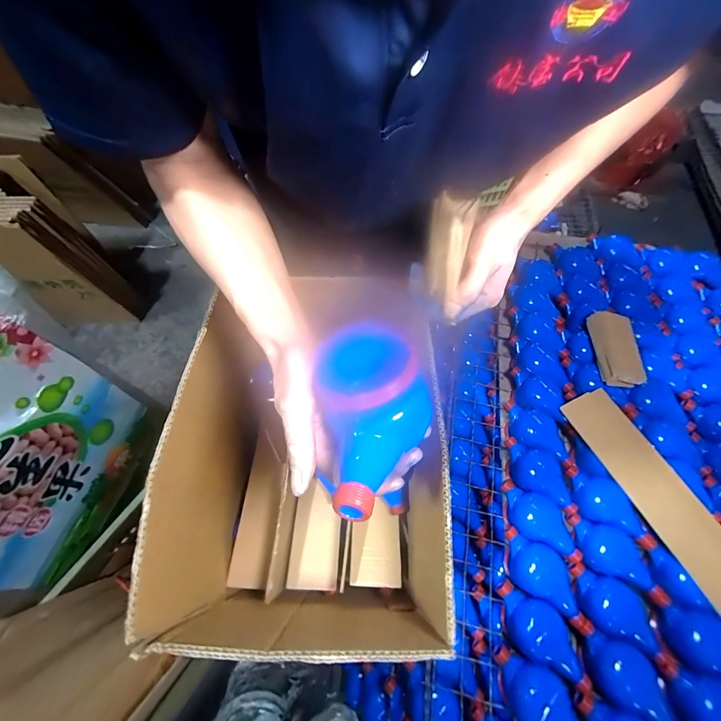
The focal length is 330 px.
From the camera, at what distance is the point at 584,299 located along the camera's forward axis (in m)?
0.811

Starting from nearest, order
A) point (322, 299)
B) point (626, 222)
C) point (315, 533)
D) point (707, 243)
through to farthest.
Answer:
1. point (322, 299)
2. point (315, 533)
3. point (707, 243)
4. point (626, 222)

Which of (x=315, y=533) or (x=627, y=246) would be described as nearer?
(x=315, y=533)

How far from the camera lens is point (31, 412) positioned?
22.82 inches

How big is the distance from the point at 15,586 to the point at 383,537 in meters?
0.725

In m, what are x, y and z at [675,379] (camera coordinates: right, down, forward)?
(0.699, 0.043, 0.734)

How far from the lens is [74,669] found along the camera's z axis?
0.558 metres

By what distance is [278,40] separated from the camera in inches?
6.21

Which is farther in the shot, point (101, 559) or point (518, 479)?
point (101, 559)

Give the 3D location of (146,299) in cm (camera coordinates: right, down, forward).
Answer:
(-84.4, -24.1, 130.3)

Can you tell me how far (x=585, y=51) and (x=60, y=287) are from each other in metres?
1.362

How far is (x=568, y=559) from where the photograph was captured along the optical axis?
0.566m

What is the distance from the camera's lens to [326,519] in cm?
52.0

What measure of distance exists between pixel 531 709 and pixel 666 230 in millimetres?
2126

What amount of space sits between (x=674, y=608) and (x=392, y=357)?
2.185 feet

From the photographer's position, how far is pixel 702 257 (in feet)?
2.780

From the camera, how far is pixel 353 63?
16.3cm

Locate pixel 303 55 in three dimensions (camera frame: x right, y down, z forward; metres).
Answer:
(-0.028, -0.148, 0.161)

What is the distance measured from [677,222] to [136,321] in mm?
2541

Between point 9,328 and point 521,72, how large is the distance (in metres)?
0.754

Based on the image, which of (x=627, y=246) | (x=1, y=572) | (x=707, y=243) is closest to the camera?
(x=1, y=572)

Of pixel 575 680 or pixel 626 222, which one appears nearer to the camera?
pixel 575 680

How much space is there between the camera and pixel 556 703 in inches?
17.96
